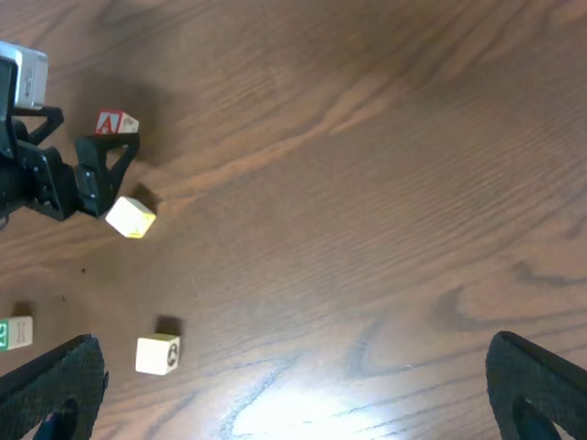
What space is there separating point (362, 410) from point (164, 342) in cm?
19.2

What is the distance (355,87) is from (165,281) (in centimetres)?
27.4

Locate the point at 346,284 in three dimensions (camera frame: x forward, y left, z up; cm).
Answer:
(37.4, -5.0, -6.0)

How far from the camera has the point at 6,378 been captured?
70 mm

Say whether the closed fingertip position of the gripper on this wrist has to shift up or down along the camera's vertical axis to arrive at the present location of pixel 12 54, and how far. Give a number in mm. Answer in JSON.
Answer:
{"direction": "up", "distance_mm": 148}

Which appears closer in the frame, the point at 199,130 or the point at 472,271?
the point at 472,271

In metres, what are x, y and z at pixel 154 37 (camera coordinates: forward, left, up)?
(0.441, 0.156, 0.206)

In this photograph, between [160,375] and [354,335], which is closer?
[354,335]

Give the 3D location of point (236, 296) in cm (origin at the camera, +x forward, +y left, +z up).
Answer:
(39.2, 5.6, -7.5)

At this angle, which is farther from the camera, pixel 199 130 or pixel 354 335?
pixel 199 130

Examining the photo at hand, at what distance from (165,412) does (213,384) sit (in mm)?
58

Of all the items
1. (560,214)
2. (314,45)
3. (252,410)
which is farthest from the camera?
(314,45)

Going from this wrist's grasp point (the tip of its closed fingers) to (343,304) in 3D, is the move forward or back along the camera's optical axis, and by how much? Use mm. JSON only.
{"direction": "forward", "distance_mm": 277}

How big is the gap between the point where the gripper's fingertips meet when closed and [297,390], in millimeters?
304

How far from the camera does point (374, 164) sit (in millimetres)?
381

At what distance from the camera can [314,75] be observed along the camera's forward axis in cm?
40.2

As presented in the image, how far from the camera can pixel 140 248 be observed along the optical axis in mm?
416

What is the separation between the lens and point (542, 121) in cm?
35.7

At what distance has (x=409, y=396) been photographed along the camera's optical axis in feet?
1.159

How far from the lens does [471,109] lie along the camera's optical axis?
370mm

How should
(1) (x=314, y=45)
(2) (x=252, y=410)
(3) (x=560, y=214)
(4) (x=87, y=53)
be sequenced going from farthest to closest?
(4) (x=87, y=53) > (1) (x=314, y=45) > (2) (x=252, y=410) > (3) (x=560, y=214)

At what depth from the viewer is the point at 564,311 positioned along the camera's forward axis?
0.338 meters

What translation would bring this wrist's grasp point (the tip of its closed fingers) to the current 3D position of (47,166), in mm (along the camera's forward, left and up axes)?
(196, 182, 74)

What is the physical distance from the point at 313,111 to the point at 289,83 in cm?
4.1

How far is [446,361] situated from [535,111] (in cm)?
23.8

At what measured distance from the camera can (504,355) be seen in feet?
0.289
